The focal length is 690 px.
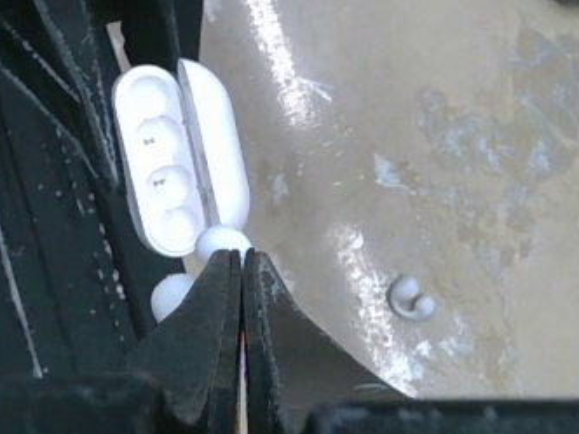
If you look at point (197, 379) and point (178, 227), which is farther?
point (178, 227)

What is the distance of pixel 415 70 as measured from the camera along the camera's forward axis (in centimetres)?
45.5

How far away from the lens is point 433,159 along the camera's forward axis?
44.8cm

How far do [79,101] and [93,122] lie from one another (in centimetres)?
1.2

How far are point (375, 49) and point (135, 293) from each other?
22.2 centimetres

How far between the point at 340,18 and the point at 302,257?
0.530 ft

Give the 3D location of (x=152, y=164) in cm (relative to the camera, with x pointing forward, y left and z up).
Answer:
(22.9, 4.6, 1.8)

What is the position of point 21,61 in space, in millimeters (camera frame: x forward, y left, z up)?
(250, 101, 58)

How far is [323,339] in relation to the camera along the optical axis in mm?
94

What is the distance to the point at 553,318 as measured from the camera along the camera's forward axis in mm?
440

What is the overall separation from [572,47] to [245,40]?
8.69 inches

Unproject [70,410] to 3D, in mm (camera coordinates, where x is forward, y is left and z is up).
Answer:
(33, 11, -9)

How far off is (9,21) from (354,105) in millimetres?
255

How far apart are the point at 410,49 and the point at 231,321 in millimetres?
388

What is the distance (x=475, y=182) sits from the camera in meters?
0.448

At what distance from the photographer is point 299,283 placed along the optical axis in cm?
43.1

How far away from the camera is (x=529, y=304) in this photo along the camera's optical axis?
1.445ft

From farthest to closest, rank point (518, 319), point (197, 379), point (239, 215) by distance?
point (518, 319), point (239, 215), point (197, 379)

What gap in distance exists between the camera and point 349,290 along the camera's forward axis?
0.433 metres

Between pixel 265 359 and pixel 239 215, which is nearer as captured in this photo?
pixel 265 359

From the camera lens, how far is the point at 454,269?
0.439 metres

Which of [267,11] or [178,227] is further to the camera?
[267,11]

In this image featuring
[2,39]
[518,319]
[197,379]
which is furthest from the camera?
[518,319]
